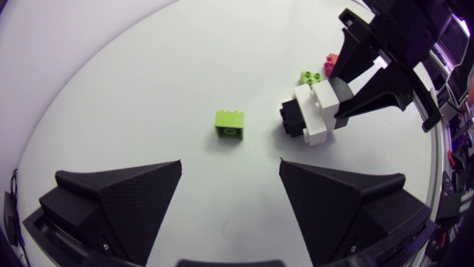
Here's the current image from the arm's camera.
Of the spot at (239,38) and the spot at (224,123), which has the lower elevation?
The spot at (239,38)
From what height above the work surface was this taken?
18.9 cm
